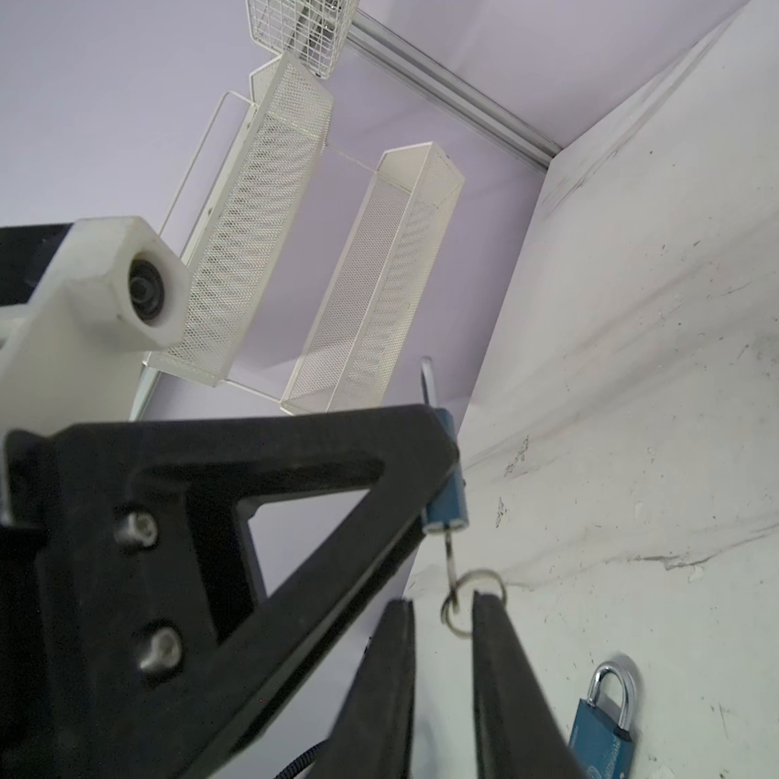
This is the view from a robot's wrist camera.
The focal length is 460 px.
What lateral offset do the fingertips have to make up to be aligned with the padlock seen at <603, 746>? It's 92 mm to the right.
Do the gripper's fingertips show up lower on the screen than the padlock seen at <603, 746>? No.
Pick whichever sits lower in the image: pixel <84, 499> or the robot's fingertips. In the image, the robot's fingertips appear lower than pixel <84, 499>.
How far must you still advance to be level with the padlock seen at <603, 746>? Still 71 mm.
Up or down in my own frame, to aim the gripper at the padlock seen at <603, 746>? You'd move down.
